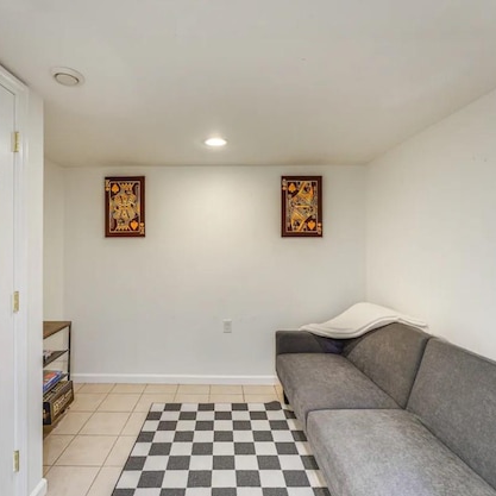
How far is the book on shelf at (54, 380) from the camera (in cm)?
212.3
